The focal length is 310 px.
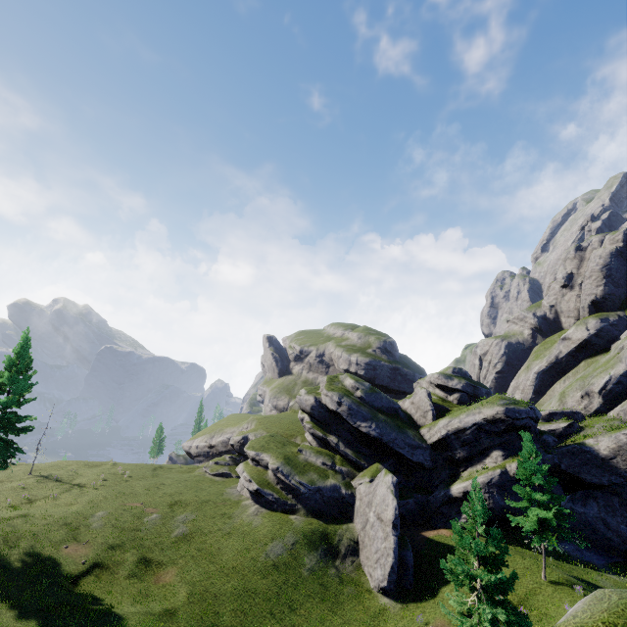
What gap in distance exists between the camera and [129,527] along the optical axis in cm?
2884

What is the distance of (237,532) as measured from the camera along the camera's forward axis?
99.1 feet

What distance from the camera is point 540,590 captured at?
75.8ft

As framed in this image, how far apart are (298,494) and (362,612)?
40.1 feet

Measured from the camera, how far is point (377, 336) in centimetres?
7194

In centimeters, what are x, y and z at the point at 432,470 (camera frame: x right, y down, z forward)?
(1389, 1835, 3659)

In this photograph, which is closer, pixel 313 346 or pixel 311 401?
pixel 311 401

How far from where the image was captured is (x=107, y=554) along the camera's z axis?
25.2m

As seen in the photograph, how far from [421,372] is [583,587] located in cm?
5026

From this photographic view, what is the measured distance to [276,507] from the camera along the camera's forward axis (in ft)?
111

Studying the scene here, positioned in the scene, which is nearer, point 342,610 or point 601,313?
point 342,610

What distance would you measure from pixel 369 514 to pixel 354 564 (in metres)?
4.33

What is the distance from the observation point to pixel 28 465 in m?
42.3

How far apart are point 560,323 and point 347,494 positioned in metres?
64.2

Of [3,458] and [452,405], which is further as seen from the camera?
[452,405]

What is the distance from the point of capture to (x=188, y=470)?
1800 inches

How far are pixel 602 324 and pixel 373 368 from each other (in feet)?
140

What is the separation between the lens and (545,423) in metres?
37.5

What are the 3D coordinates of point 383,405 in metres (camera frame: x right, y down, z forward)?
(8.96, 11.71, 40.09)

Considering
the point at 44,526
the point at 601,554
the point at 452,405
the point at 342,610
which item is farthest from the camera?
the point at 452,405

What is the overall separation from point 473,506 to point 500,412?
1856 cm

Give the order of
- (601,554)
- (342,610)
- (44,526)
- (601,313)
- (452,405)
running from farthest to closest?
(601,313)
(452,405)
(601,554)
(44,526)
(342,610)

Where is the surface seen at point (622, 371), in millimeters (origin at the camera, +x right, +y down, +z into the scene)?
(40054, 7554, 40625)
